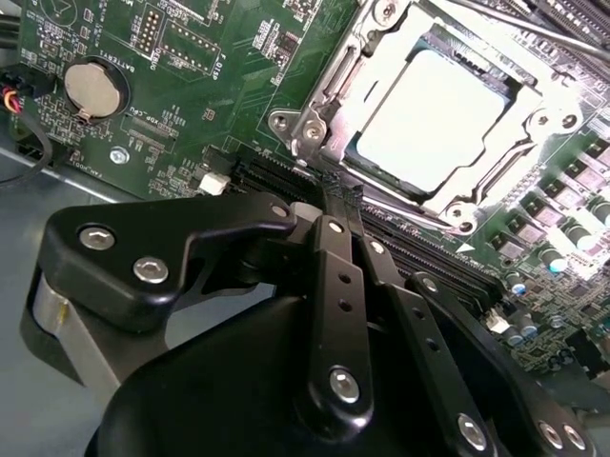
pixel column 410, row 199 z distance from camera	15.7 centimetres.
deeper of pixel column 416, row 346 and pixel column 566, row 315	Pixel column 566, row 315.
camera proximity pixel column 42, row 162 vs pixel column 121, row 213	Pixel column 121, row 213.
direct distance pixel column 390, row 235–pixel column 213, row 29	10.9 centimetres.
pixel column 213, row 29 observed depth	13.0 centimetres.
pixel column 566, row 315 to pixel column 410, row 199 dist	11.7 centimetres.
